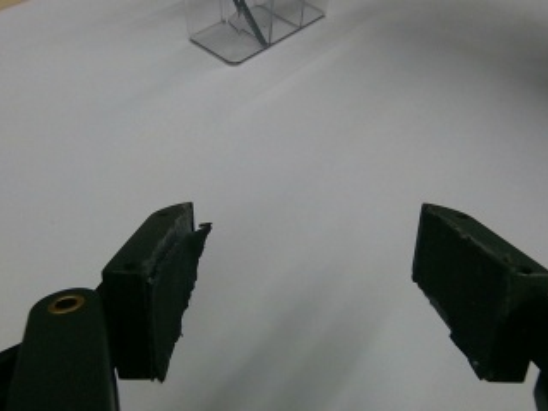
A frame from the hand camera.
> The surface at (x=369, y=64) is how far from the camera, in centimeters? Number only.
31.4
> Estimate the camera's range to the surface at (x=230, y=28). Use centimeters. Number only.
29.7
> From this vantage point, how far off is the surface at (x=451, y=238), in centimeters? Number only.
8.4
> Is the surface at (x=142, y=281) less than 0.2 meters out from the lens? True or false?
true
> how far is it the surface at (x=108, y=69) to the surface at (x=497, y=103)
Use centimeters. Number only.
30.9
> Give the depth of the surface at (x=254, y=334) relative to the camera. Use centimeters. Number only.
18.0
